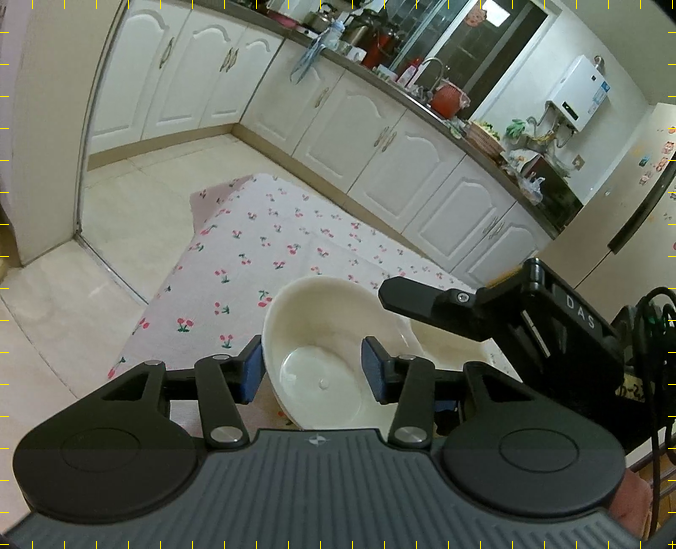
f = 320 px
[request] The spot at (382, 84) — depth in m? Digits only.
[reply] 1.40
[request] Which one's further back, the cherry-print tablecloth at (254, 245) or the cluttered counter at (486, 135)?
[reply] cluttered counter
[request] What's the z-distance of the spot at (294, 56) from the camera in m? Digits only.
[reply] 1.42
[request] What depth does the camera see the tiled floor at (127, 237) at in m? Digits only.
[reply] 0.77
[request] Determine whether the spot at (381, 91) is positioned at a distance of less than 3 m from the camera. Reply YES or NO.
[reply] YES
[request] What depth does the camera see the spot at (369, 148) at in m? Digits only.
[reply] 1.59
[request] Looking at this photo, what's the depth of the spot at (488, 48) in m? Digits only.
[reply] 1.49
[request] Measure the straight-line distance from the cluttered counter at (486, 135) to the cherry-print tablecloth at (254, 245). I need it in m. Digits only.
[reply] 1.54
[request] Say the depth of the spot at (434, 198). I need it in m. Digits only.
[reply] 1.56
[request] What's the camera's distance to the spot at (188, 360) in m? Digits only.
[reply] 0.15
